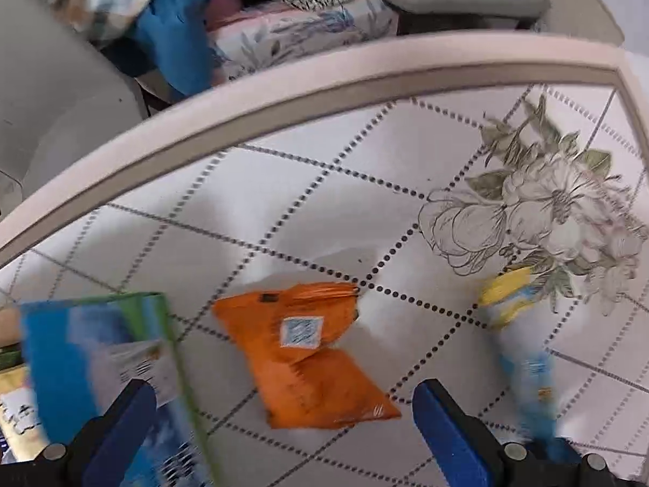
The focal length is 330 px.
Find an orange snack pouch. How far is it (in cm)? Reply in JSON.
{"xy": [307, 357], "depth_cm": 14.8}
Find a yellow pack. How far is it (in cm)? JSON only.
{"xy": [11, 400], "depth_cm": 17.0}
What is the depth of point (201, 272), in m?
0.20
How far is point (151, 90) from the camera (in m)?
0.65
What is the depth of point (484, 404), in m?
0.17
